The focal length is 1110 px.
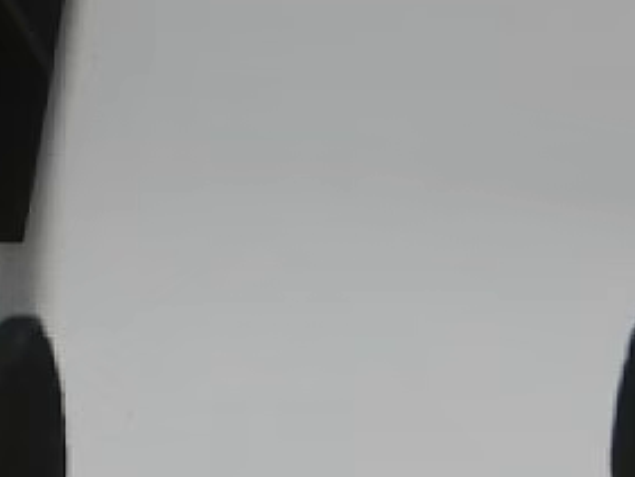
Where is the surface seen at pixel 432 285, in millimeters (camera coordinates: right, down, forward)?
(42, 17, 402)

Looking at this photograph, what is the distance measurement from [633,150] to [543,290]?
0.080 metres

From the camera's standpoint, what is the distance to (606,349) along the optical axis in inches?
15.43

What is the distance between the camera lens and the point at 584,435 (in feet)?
1.227

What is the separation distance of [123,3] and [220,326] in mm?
162

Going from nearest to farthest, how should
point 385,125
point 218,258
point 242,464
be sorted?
point 242,464 → point 218,258 → point 385,125

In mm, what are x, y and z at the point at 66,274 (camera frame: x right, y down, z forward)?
(-88, 12, 396)

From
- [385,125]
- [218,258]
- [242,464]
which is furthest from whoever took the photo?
[385,125]

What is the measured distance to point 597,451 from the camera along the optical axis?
1.218ft

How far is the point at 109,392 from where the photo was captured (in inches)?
14.67

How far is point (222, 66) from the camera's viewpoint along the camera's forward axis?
454 millimetres

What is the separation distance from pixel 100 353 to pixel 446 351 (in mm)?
118

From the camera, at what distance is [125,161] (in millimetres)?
425

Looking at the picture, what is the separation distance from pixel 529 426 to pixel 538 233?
0.257ft

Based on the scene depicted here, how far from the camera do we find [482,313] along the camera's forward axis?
39.7 cm

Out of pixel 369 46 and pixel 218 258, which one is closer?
pixel 218 258

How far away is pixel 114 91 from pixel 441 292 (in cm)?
15.5

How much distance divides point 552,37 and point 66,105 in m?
0.207

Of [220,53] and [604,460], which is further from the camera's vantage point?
[220,53]

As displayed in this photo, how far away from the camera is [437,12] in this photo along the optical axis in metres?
0.479

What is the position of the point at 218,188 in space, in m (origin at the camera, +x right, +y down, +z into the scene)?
(-0.038, -0.019, 0.420)

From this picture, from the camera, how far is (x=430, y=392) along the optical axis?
379mm

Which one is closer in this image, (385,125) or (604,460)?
(604,460)
